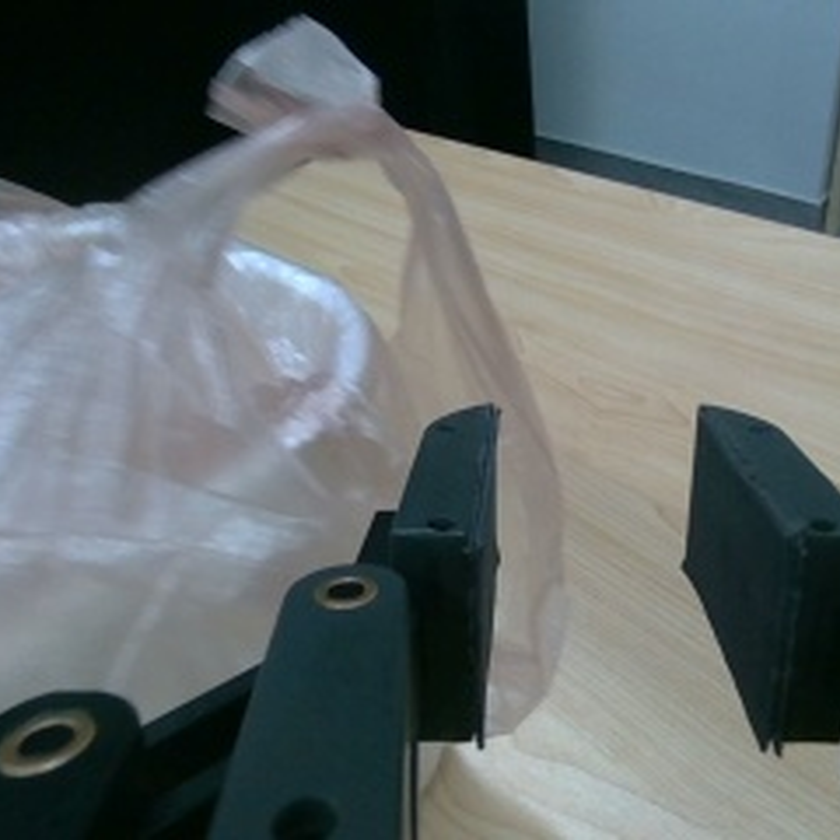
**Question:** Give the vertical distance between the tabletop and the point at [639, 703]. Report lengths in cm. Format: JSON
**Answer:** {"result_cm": 0.0}

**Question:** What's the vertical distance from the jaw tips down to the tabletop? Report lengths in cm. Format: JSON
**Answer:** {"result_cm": 15.6}

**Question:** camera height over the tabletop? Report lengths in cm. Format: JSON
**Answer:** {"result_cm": 23.6}

